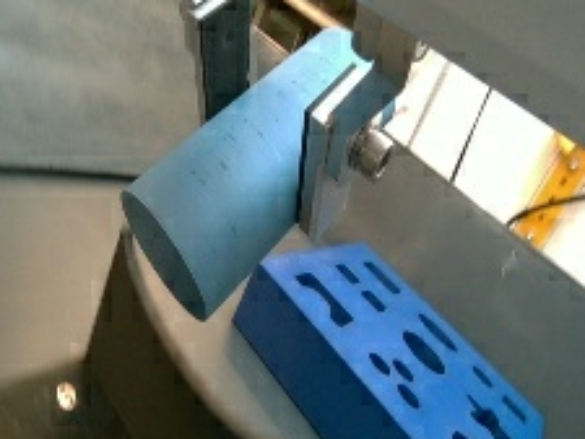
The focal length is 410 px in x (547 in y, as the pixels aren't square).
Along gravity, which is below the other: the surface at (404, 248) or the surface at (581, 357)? It's the surface at (404, 248).
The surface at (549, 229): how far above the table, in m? Its height is 0.18 m.
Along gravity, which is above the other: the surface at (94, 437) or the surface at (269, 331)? It's the surface at (269, 331).
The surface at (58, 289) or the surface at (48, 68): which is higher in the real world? The surface at (48, 68) is higher.
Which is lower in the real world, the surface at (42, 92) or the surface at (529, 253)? It's the surface at (42, 92).
